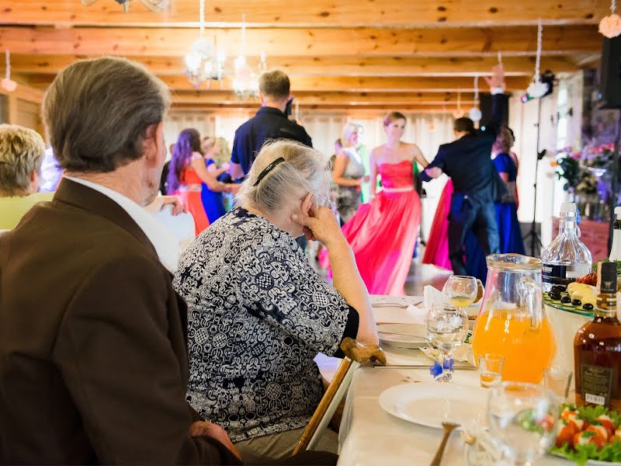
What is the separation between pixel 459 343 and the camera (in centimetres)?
134

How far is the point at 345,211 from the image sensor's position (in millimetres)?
7450

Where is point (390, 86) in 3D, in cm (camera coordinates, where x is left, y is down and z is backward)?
(-125, -227, -1006)

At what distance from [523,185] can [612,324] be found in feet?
36.7

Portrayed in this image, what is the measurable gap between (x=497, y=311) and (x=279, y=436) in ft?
1.86

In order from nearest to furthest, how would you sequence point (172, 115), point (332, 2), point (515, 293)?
point (515, 293) < point (332, 2) < point (172, 115)

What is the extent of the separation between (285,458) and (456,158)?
14.7 ft

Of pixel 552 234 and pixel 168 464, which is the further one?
pixel 552 234

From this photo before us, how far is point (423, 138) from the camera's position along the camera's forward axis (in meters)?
14.2

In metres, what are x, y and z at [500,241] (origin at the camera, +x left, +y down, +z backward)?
(-1.85, 0.08, -6.35)

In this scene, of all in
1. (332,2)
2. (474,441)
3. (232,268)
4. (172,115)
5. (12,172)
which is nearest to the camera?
(474,441)

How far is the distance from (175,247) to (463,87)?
9.86 meters

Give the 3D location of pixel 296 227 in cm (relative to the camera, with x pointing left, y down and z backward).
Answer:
(4, -2, -172)

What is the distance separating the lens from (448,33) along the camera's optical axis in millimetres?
7028

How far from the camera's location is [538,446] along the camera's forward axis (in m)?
0.73

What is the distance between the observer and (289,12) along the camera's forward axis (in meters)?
5.53

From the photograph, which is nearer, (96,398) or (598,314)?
(96,398)

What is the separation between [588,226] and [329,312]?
5.39 meters

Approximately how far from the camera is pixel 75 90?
3.00 feet

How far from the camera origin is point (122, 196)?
94 cm

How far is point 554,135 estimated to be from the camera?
9063 mm

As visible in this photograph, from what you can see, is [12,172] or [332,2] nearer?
[12,172]

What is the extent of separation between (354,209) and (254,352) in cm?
607
